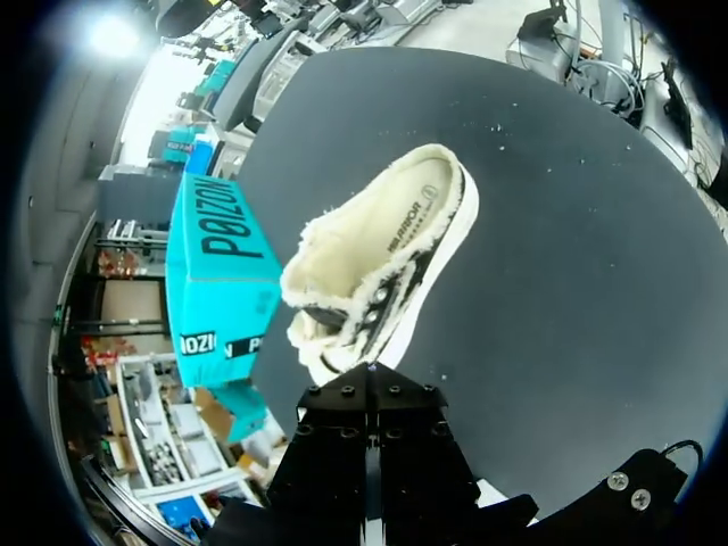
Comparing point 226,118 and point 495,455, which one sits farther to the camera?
point 226,118

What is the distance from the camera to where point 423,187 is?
0.19 metres

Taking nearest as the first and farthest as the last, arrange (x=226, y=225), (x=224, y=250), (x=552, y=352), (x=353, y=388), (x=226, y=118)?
(x=353, y=388)
(x=552, y=352)
(x=224, y=250)
(x=226, y=225)
(x=226, y=118)

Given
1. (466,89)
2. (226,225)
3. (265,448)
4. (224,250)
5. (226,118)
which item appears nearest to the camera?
(466,89)

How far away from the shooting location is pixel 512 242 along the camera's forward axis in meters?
0.17

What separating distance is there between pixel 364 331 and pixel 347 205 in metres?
0.10

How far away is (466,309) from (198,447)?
2210 mm

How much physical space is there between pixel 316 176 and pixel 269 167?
6.97 inches

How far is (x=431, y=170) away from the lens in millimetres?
182

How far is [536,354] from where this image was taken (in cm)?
15.6

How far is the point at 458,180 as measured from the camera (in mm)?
155

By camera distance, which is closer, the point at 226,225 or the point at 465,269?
the point at 465,269

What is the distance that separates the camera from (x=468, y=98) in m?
0.19

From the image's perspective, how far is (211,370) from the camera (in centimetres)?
35.1

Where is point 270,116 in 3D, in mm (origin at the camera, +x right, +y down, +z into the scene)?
(-251, -406, 460)

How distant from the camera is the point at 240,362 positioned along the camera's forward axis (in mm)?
397

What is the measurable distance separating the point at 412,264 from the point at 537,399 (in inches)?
6.37

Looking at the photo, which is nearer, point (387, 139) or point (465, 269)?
point (465, 269)

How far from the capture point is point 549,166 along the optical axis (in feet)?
0.48

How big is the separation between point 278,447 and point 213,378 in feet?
4.69

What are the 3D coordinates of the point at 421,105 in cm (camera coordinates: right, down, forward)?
(5.9, -20.3, 22.2)

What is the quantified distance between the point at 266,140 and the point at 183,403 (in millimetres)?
2069

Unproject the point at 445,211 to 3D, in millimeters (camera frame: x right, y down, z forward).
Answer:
(50, -46, 153)
